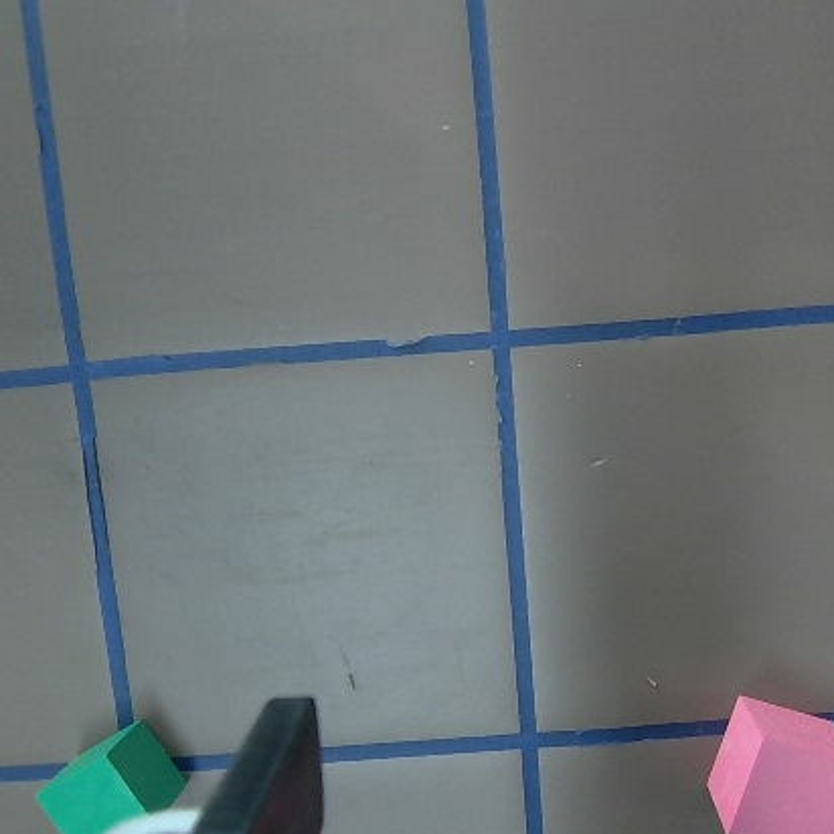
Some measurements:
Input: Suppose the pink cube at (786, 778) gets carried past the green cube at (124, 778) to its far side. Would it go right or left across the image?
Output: Left.
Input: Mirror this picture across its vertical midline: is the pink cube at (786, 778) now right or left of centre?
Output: Left.
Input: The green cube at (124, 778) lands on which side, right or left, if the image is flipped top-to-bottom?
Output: Left.
